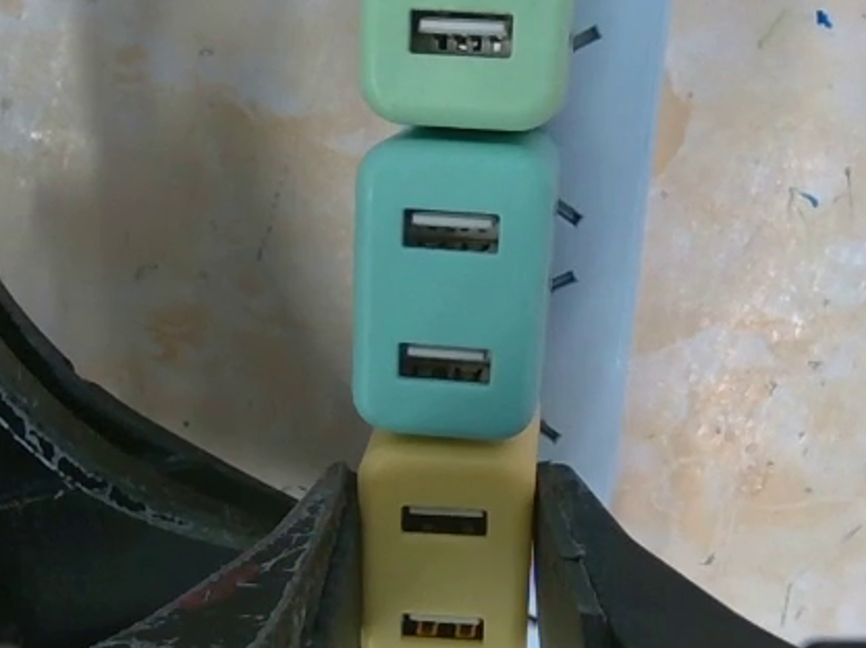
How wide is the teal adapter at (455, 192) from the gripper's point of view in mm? About 25 mm
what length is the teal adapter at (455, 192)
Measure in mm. About 41 mm
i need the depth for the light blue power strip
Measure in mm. About 157 mm
